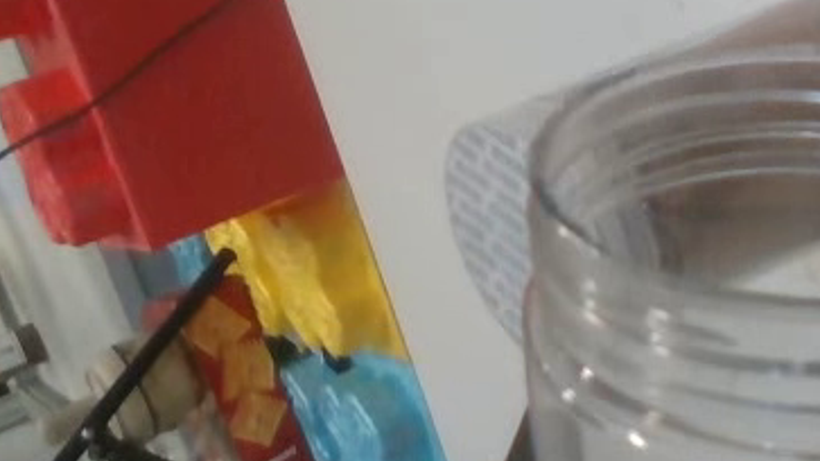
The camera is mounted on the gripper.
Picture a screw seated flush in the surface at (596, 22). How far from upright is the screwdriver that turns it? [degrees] 0
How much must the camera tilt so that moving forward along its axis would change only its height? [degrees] 67
